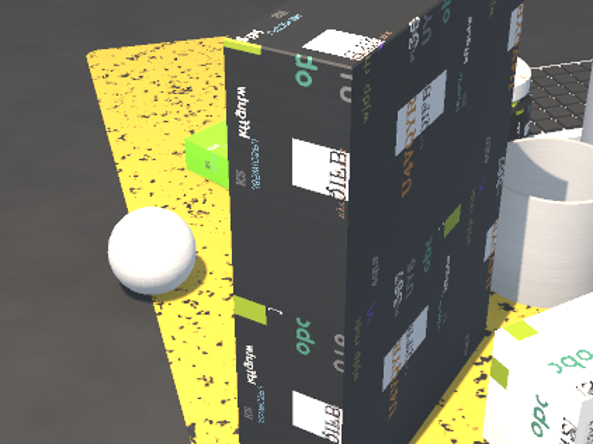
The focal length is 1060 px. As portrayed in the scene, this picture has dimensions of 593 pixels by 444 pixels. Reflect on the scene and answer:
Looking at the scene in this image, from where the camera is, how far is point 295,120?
0.41 m

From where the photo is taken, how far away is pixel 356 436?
0.50m

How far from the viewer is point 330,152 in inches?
16.10

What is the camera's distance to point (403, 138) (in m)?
0.45

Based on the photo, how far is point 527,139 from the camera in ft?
2.33

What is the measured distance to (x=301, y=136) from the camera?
0.41 metres

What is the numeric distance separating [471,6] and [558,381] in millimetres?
181

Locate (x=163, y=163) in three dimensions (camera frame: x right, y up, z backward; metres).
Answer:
(-0.106, 0.046, -0.844)

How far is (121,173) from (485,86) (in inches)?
15.11

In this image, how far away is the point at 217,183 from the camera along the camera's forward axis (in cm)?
81.5

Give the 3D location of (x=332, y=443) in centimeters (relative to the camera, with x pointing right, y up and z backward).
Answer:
(1.6, -10.1, -48.7)

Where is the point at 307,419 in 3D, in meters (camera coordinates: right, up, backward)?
(0.005, -0.090, -0.488)

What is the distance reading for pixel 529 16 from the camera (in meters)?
1.11

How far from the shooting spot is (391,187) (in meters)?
0.45

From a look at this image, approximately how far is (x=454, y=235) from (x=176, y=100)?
0.45m
